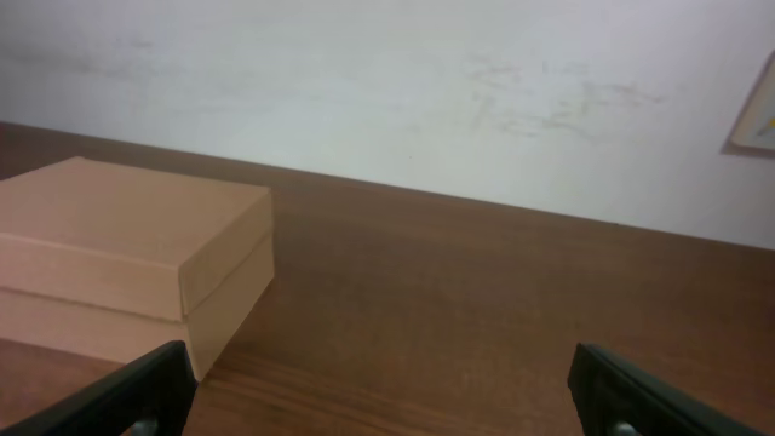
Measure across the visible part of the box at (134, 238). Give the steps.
Physical size ~ 16.2 cm
Opposite edges: (115, 360), (146, 170)
Size in pixels = sqrt((146 - 115)**2 + (360 - 170)**2) = 193 px
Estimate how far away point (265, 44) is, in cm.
59.0
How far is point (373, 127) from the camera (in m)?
0.61
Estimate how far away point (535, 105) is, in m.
0.55
